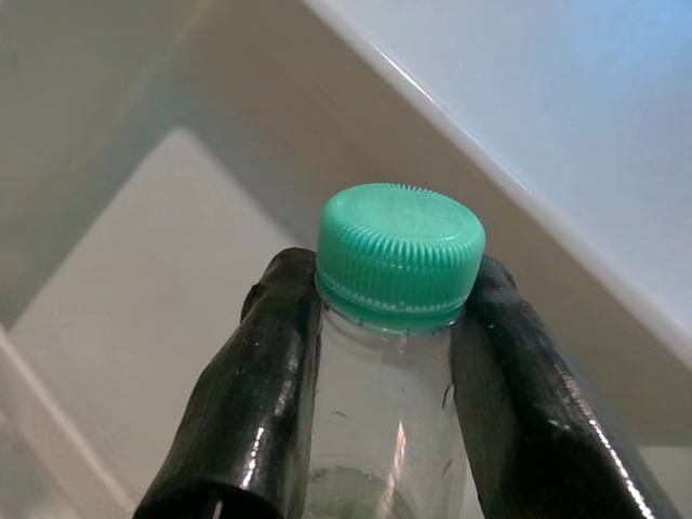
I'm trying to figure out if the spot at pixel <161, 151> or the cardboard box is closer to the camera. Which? not in the image
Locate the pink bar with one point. not in the image
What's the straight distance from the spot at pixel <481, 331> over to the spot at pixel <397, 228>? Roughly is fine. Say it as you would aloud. two centimetres
